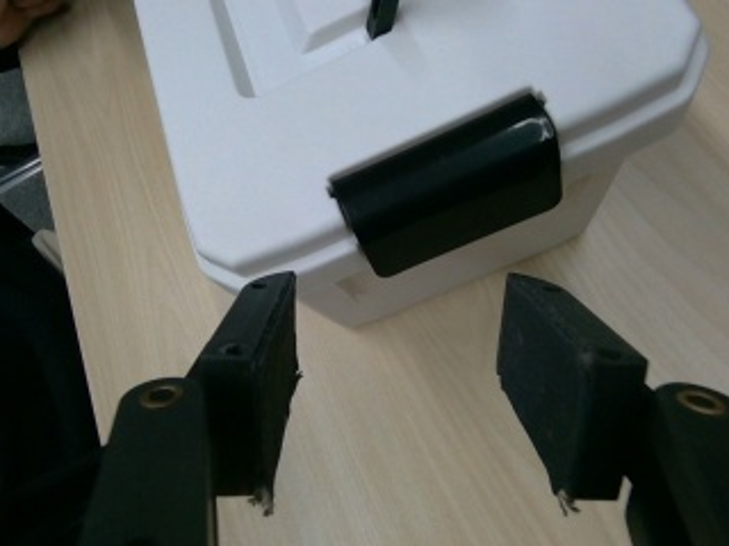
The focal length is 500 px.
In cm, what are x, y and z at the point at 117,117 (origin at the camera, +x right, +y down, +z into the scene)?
(-20.0, -12.7, 39.4)

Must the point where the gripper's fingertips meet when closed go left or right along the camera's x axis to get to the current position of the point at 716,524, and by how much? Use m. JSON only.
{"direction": "right", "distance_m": 0.030}

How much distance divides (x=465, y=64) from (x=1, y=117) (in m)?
1.708

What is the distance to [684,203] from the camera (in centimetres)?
27.5

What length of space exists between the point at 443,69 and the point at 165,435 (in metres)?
0.141

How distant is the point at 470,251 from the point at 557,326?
15.5 centimetres

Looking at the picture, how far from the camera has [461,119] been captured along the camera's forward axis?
153 mm

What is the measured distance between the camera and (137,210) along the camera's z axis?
36.0cm

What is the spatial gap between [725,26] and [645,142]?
0.214 metres

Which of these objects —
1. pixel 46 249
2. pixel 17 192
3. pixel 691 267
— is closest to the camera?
pixel 691 267

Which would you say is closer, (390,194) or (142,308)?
(390,194)

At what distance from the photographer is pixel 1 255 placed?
0.463m

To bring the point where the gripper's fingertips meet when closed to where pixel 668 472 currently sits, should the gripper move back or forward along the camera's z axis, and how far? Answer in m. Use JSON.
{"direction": "back", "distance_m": 0.051}

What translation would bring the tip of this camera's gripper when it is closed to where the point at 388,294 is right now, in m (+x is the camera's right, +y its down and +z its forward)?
(0.006, 0.004, 0.135)

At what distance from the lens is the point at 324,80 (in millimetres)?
170

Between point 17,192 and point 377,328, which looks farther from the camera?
point 17,192

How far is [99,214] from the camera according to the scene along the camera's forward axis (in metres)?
0.367

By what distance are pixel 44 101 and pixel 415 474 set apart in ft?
1.407

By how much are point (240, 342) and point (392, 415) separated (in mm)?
213

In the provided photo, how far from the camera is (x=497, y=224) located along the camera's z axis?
163 millimetres

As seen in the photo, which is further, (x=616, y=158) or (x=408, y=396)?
(x=408, y=396)

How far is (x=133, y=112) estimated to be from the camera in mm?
391

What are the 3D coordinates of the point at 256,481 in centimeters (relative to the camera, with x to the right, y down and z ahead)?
(-1.7, 3.2, 7.6)

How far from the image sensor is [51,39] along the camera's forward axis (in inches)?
17.44

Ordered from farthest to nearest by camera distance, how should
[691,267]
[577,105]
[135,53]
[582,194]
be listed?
[135,53]
[691,267]
[582,194]
[577,105]

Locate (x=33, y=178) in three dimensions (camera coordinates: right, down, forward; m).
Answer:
(-0.887, -0.253, 1.290)

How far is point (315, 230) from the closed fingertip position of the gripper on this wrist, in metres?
0.051
